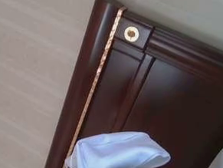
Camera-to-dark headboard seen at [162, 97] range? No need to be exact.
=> Close to 51 cm.
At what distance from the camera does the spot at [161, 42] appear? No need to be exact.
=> Somewhere near 47 cm.
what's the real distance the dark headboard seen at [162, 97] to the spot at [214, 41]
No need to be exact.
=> Estimated: 12 cm.
